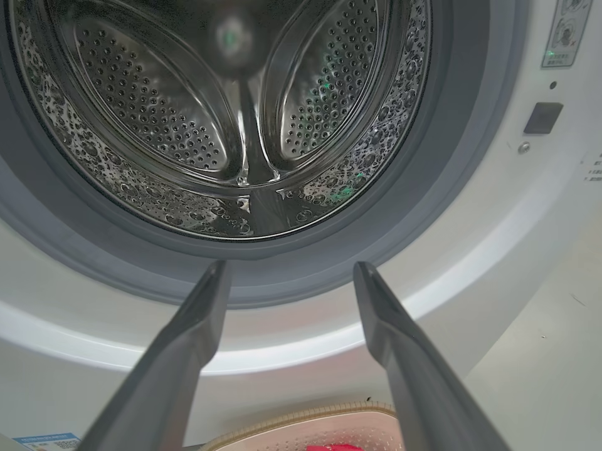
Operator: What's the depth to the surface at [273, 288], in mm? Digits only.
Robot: 249
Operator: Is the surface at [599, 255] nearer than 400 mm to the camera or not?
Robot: no
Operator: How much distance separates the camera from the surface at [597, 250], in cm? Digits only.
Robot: 80.5
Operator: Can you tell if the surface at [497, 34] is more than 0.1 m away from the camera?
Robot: yes
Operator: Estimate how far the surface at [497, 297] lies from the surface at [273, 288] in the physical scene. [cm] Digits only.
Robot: 22.2
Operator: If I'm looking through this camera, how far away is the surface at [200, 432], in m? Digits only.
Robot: 0.323
